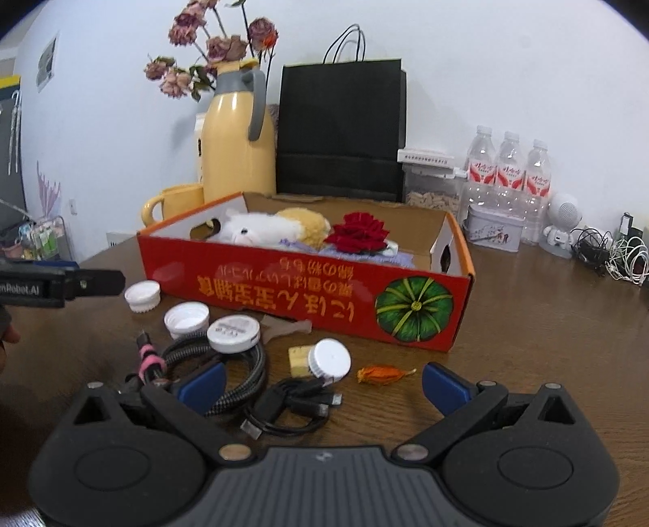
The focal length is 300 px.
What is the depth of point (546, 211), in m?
0.486
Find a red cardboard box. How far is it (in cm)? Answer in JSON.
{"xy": [308, 295], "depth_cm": 24.4}
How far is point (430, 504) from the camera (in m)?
0.040
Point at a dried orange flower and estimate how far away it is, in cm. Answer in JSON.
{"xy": [382, 374], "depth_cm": 19.9}
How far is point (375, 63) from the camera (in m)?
0.428
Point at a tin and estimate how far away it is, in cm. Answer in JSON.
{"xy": [493, 232], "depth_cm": 47.1}
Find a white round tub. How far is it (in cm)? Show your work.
Location: (233, 333)
Edge pixels: (207, 339), (260, 330)
Span in the image = √((260 − 207)² + (339 − 330)²) = 54 px
Physical span ≈ 4.0 cm
Depth = focal length × physical span / span in the image = 300 × 4.0 / 54 = 22.2 cm
